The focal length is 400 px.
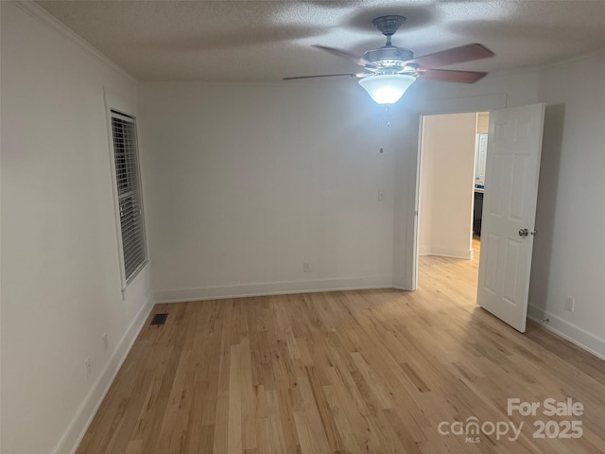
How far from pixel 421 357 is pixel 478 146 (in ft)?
20.6

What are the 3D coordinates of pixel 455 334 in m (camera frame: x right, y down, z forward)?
(1.34, 0.94, 3.53)

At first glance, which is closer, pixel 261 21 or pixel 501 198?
pixel 261 21

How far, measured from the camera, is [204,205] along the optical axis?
168 inches

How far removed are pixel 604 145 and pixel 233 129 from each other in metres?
3.23

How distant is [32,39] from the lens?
196 centimetres

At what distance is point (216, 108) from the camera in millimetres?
4098

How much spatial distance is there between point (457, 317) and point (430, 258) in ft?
7.29

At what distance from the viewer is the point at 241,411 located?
2529 mm

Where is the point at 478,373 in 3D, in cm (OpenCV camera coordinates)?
(128, 106, 292)

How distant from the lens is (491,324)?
3.70 m

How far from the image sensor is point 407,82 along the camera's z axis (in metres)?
2.26

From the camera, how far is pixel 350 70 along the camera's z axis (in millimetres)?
3488

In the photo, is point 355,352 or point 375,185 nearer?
point 355,352

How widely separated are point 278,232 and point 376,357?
1.83 metres

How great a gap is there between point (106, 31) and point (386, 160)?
3.01 m

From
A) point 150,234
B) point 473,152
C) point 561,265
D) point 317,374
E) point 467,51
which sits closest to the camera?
point 467,51

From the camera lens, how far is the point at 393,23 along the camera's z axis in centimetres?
219

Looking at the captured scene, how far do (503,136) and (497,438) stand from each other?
256 centimetres

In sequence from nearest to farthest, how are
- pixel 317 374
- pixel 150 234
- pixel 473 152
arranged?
pixel 317 374 < pixel 150 234 < pixel 473 152

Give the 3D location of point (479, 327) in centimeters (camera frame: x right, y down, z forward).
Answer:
(161, 92, 365)

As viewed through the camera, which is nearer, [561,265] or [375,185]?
[561,265]

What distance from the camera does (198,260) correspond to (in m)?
4.36
